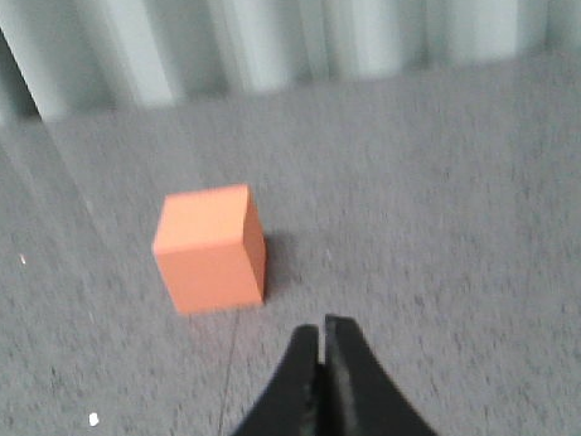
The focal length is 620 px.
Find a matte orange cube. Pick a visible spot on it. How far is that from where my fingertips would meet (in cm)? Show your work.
Where the fingertips would meet: pixel (330, 368), depth ~ 11.7 cm
Matte orange cube: pixel (208, 243), depth ~ 40.1 cm
Forward = object depth - fingertip depth = 40.1 - 11.7 = 28.4 cm
Right of the fingertips ~ -7.2 cm
Down from the fingertips ~ -0.3 cm
Total distance = sqrt(forward**2 + right**2 + down**2) = sqrt(28.4**2 + (-7.2)**2 + (-0.3)**2) = 29.3 cm
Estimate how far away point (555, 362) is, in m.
0.360
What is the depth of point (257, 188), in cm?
54.9
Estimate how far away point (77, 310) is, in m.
0.457
